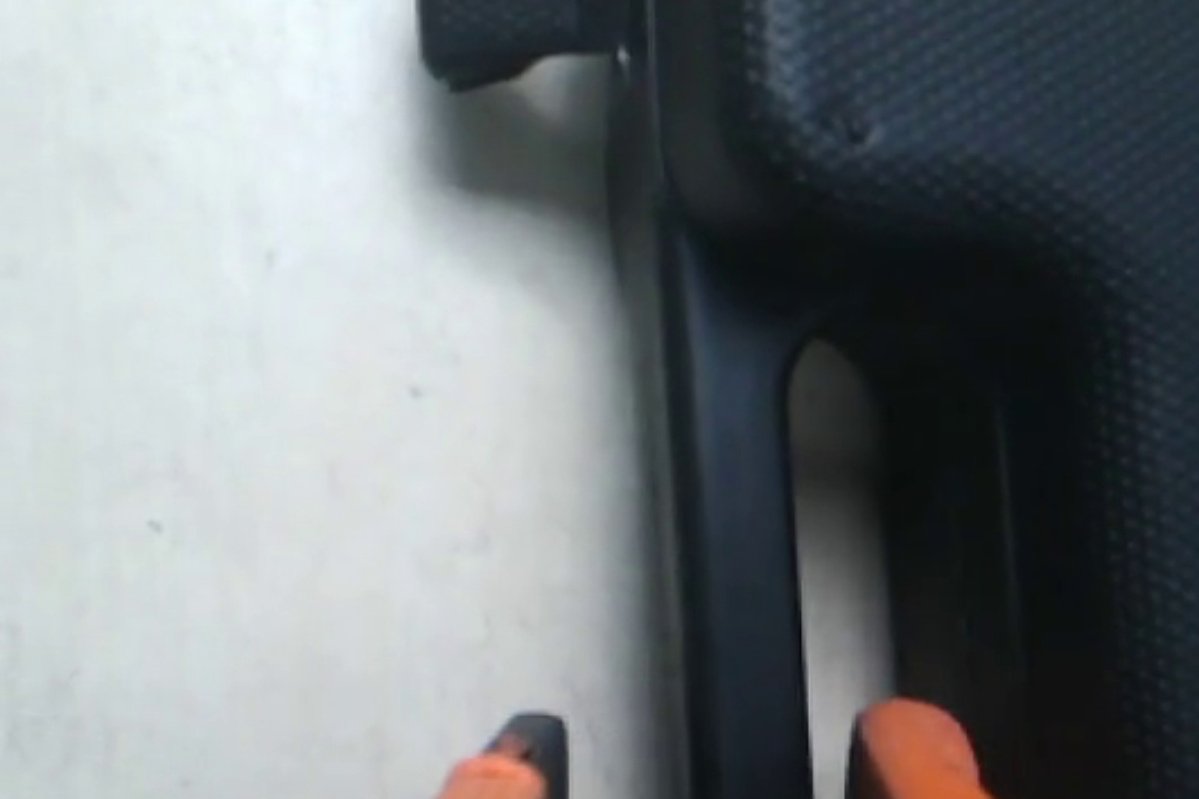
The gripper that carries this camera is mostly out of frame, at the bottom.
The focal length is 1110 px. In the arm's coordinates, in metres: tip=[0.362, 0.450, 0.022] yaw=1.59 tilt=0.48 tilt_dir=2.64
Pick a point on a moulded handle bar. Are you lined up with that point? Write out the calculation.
Moulded handle bar: pixel (737, 565)
Going straight down, the gripper lands at: (713, 790)
Gap right in the image: about -0.001 m
Gap up in the image: about 0.025 m
Image right, in the arm's axes = (cos(yaw), sin(yaw)) = (cos(1.59), sin(1.59)) = (-0.019, 1.000)
Image up, in the arm's axes = (-sin(yaw), cos(yaw)) = (-1.000, -0.019)
Move = gap right * image right + gap up * image up = -0.001 * (-0.019, 1.000) + 0.025 * (-1.000, -0.019) = (-0.025, -0.001) m
Target = tip + move = (0.362, 0.450) + (-0.025, -0.001) = (0.337, 0.449) m
Length of the move = sqrt((-0.025)^2 + (-0.001)^2) = 0.025 m
Lined up (within 0.02 m)? 0.025 >= 0.02, so no
